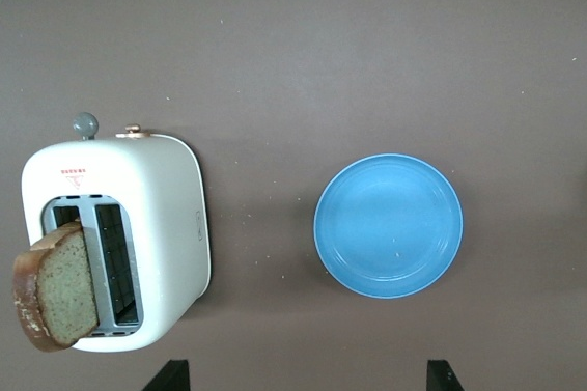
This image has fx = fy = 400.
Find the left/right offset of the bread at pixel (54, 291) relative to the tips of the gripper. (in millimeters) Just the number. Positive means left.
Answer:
243
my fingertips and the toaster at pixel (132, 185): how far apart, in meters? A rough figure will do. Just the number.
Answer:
0.31
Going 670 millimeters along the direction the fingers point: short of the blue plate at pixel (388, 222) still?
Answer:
no
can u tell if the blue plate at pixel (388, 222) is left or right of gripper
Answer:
right
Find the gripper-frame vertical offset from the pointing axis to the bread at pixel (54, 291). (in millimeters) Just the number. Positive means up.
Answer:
-23
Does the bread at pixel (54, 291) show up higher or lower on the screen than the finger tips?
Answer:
higher
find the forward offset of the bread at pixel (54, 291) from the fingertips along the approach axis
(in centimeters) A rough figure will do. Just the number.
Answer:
19
